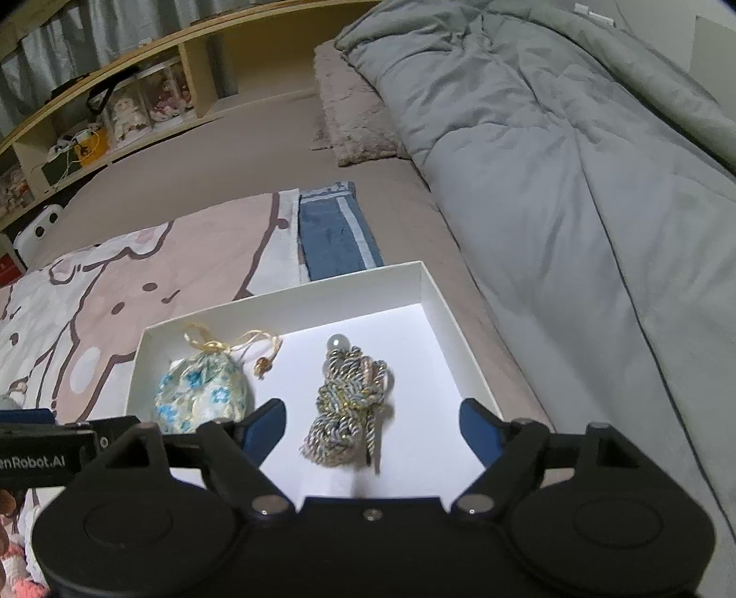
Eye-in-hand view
- foreground pick, the point at [108, 293] vs the pouch at [201, 395]: the pouch at [201, 395]
- the grey duvet at [579, 179] z distance from camera: 28 cm
- range to the point at [476, 53]: 44 cm
- lens-to-point at [390, 414] distance: 26 cm
- straight-line distance the point at [108, 293] to the point at [569, 176]: 59 cm
